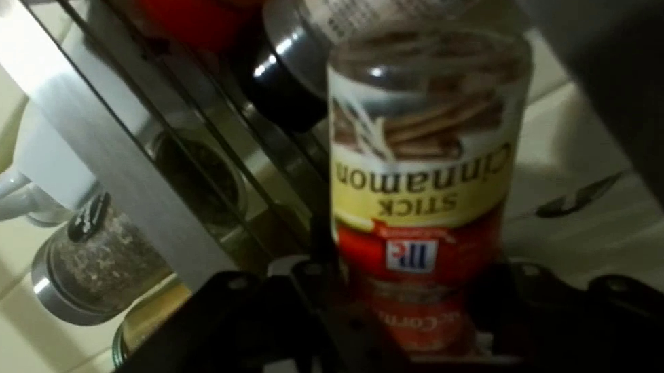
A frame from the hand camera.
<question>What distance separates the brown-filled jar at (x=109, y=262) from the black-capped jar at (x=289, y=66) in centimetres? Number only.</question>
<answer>9.5</answer>
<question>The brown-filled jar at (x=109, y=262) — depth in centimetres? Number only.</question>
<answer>17.5</answer>
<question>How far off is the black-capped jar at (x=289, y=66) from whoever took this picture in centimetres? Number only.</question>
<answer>15.7</answer>
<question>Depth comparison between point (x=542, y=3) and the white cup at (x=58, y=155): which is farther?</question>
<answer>white cup at (x=58, y=155)</answer>
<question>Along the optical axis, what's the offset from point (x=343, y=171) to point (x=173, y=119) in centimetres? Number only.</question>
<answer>4.9</answer>
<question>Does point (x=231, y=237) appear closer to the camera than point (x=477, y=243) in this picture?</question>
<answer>no</answer>
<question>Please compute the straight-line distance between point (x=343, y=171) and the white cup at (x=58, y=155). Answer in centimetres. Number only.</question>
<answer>13.7</answer>
